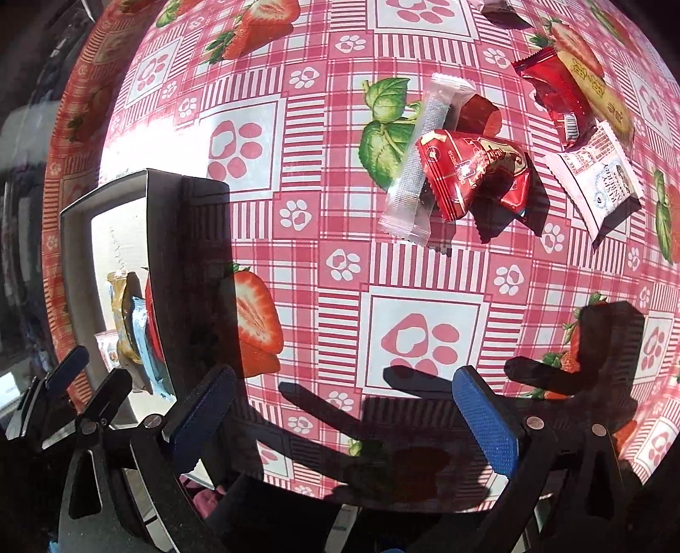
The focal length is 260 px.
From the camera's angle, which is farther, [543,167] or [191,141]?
[191,141]

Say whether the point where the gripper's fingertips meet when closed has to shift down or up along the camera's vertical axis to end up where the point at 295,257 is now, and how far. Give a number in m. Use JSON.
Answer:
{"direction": "up", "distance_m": 0.055}

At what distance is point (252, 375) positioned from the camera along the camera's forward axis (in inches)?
6.77

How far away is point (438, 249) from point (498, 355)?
7.5 centimetres

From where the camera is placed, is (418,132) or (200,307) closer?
(418,132)

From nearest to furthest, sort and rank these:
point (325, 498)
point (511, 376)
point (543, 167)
point (543, 167) < point (511, 376) < point (325, 498)

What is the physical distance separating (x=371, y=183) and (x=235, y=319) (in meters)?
0.119

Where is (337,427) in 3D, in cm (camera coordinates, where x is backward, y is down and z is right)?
(-16.8, 9.7, -0.4)

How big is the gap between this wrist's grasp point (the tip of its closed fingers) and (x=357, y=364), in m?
0.027

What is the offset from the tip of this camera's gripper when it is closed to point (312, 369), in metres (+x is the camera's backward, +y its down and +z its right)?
(-0.031, 0.014, -0.021)

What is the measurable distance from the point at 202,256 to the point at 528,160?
0.211 meters

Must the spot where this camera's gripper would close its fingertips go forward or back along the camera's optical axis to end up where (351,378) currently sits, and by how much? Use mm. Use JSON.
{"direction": "forward", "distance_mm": 28}

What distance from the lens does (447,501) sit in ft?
0.558

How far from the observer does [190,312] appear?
0.169 meters

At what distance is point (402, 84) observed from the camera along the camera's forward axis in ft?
0.364

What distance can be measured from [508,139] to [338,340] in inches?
6.05

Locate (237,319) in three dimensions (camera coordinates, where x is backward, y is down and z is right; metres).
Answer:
(-0.164, 0.020, -0.070)

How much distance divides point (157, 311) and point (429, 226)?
16.7 centimetres

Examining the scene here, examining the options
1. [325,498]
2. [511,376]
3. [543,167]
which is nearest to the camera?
[543,167]

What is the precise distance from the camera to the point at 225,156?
0.459 feet

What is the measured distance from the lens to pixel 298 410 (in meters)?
0.171

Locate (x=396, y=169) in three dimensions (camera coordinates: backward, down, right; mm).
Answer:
(-124, -62, 28)

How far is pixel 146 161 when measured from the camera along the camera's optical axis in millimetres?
149

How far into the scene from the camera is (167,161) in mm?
146

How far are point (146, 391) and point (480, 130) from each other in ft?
1.194

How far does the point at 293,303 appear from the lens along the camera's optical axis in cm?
15.3

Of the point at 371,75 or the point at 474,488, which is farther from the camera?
the point at 474,488
